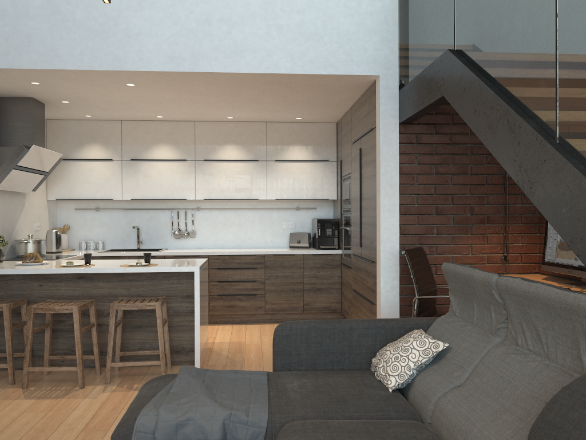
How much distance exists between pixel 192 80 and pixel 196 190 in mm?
2014

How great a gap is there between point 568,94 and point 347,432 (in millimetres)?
1587

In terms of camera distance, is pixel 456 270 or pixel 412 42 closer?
pixel 456 270

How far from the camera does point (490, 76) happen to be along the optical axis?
8.77ft

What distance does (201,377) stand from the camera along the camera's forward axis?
8.18ft

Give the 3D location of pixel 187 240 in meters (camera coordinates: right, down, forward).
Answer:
(-1.33, 0.26, 6.41)

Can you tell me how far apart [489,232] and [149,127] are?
4.00 meters

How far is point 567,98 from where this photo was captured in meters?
2.02

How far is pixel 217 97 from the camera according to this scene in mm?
4892

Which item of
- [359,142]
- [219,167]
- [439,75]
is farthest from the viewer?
[219,167]

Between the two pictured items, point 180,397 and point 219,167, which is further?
point 219,167

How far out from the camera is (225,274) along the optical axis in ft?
19.3

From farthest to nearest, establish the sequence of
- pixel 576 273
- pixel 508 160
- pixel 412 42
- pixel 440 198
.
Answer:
pixel 440 198, pixel 412 42, pixel 576 273, pixel 508 160

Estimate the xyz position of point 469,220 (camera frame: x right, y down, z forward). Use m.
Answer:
(1.47, 0.00, 4.24)

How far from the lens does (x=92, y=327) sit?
3989 mm

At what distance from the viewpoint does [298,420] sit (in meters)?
2.16

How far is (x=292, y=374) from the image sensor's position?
2664 mm

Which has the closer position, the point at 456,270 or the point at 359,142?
the point at 456,270

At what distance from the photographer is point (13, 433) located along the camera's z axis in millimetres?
2931

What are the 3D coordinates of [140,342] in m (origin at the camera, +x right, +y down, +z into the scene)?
(-1.27, 1.02, 4.24)

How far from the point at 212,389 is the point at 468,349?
1197 mm

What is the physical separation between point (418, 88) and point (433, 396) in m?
2.29

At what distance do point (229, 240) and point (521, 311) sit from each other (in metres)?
4.72
